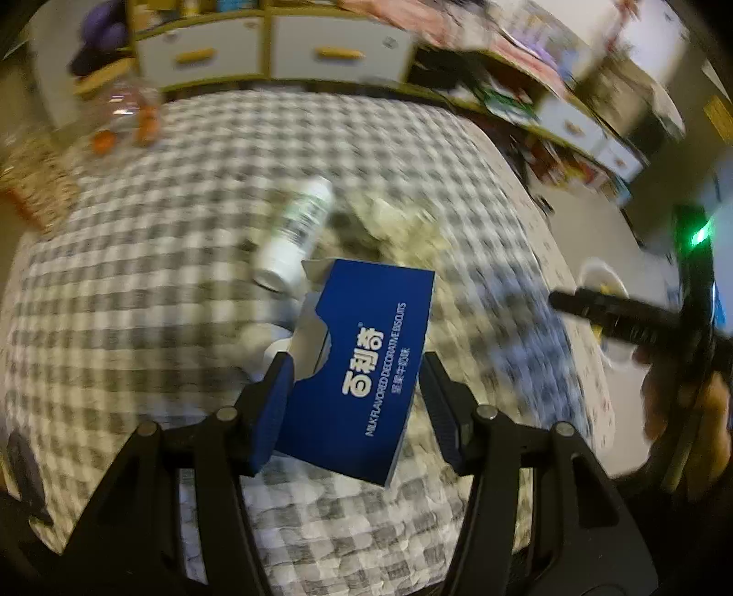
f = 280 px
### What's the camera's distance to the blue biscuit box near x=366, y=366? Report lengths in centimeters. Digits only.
10.5

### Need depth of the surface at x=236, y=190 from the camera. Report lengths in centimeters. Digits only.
24.4

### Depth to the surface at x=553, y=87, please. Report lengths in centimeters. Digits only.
59.4

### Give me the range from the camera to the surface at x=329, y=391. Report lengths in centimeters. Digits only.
10.2

